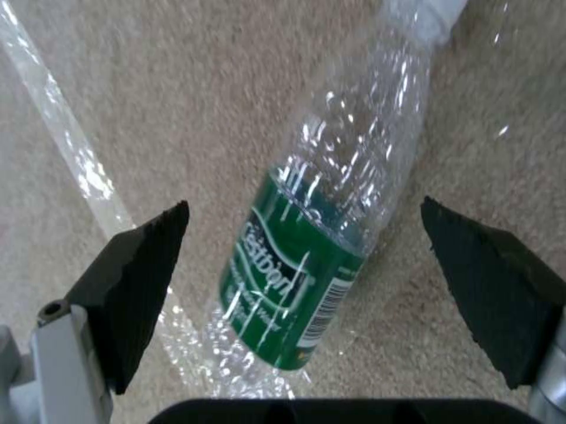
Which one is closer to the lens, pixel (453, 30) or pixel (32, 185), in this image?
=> Pixel (453, 30) sits closer.
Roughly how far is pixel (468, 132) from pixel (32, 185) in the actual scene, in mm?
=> The distance is about 442 millimeters.
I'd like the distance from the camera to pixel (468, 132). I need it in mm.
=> Estimated at 139 millimeters.
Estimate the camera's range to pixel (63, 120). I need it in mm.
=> About 297 millimeters from the camera.
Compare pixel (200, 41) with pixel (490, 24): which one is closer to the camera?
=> Pixel (490, 24) is nearer the lens.
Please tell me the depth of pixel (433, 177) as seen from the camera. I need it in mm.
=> It's roughly 148 millimeters from the lens.
